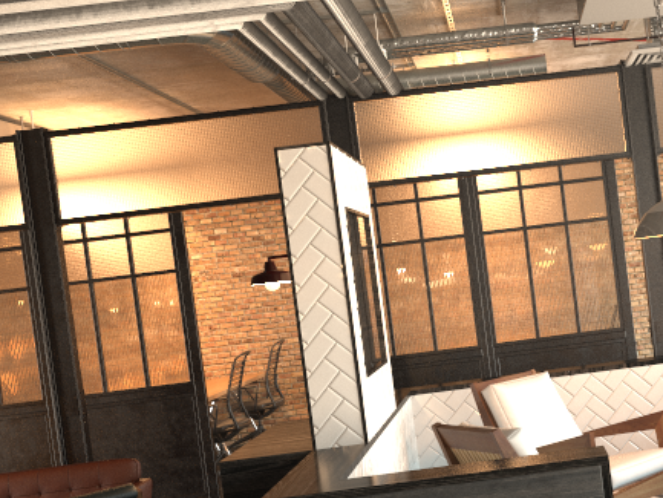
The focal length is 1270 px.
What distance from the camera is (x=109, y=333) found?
9.84m

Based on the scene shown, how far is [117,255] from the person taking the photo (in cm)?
984

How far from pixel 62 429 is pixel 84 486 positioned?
85 cm

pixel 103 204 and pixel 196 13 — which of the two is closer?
pixel 196 13

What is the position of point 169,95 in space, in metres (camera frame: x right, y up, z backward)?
(-1.18, 1.15, -10.17)

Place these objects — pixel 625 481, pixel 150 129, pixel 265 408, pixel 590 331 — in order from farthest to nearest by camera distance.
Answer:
pixel 265 408 > pixel 590 331 > pixel 150 129 > pixel 625 481

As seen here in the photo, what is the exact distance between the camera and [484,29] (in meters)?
7.70

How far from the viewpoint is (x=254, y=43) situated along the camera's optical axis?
6.43 metres

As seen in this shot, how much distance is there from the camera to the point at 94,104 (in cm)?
1029

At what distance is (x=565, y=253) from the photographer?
30.7 feet

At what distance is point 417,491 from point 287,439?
1.86 meters

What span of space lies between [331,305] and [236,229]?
26.5 ft

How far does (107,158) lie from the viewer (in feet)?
28.8

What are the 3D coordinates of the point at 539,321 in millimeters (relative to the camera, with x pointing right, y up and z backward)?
(1553, -533, -9388)

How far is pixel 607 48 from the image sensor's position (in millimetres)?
9872

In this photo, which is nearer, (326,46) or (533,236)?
(326,46)

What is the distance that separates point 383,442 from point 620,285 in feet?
12.5

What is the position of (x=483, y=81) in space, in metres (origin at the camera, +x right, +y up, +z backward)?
(1.00, 1.10, -8.40)

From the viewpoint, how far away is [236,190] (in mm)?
8644

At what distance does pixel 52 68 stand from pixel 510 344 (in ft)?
11.9

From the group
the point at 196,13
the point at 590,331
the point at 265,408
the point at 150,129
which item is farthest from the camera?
the point at 265,408

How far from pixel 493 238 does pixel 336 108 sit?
168 cm
